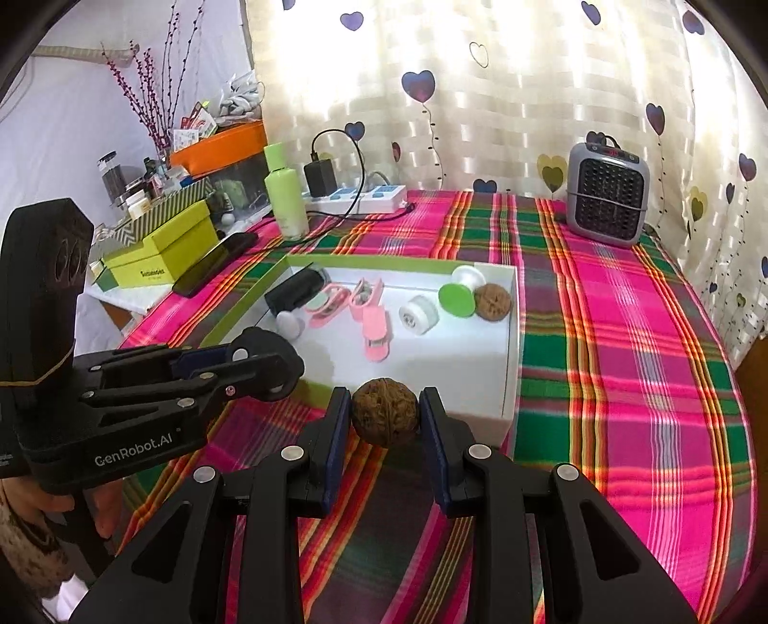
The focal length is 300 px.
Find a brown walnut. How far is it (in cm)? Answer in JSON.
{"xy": [384, 412], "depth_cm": 11.0}
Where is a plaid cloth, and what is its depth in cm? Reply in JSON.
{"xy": [624, 360], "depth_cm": 17.8}
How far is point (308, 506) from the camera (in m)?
0.065
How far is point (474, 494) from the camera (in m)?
0.065
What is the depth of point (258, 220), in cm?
57.0
